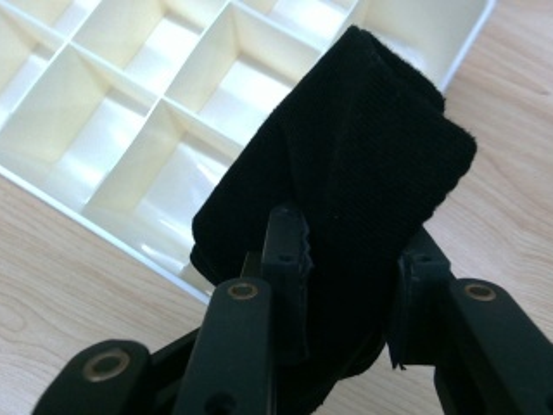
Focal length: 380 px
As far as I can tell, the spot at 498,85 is 23.3 cm from the camera.
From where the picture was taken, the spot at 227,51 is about 22.5 cm away.
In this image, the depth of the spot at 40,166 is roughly 22.4 cm.
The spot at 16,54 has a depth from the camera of 24.2 cm.
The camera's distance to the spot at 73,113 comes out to 22.7 cm.
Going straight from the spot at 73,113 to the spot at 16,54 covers 5.9 cm.
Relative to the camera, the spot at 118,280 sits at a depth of 22.8 cm.
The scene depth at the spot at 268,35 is 20.5 cm.
